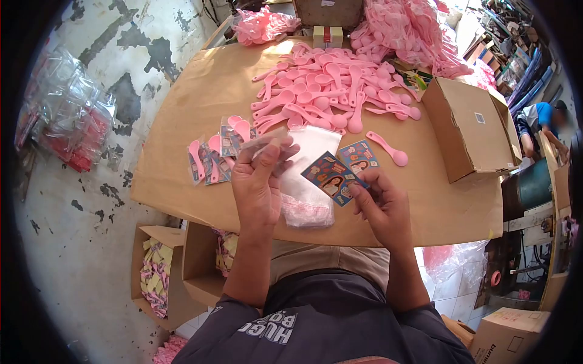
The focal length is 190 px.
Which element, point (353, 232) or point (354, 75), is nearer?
point (353, 232)

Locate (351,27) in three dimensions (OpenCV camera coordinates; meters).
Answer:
(0.176, -0.496, 0.451)

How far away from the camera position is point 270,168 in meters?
0.256

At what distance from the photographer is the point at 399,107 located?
0.398 meters

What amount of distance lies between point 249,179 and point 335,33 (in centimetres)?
53.2

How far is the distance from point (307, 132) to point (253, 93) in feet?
0.726

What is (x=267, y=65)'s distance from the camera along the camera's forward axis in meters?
0.513

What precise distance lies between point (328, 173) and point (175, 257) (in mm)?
926

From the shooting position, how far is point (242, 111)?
44.3cm

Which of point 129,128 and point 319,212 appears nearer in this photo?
point 319,212

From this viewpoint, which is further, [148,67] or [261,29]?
[148,67]

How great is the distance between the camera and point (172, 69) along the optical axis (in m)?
0.944

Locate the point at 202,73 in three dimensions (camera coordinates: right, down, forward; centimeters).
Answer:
(-35.4, -38.5, 54.4)

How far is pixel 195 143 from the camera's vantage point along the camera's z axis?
1.388ft

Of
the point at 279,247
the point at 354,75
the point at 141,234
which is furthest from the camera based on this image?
the point at 141,234

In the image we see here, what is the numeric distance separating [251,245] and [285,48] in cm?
60.5

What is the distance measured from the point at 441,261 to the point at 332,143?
0.557m

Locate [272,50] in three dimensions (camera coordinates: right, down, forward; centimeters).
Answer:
(-9.1, -43.8, 53.1)

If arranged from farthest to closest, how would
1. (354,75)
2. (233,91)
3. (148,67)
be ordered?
(148,67) > (233,91) > (354,75)

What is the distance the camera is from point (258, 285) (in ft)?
1.015

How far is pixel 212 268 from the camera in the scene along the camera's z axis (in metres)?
0.757

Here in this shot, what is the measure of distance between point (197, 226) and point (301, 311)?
62.3 cm

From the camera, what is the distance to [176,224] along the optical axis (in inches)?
51.40
